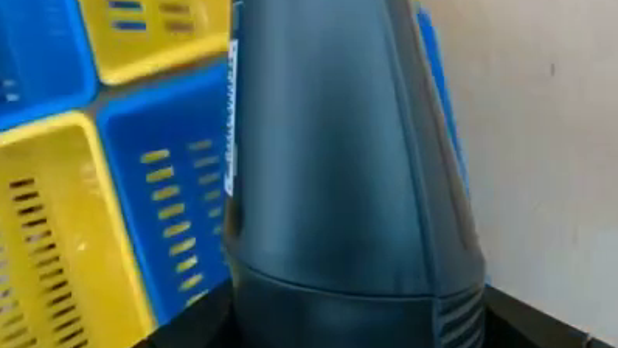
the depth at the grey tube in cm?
7.2
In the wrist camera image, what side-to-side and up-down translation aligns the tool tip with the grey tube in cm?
left: 0.4, up: 2.9
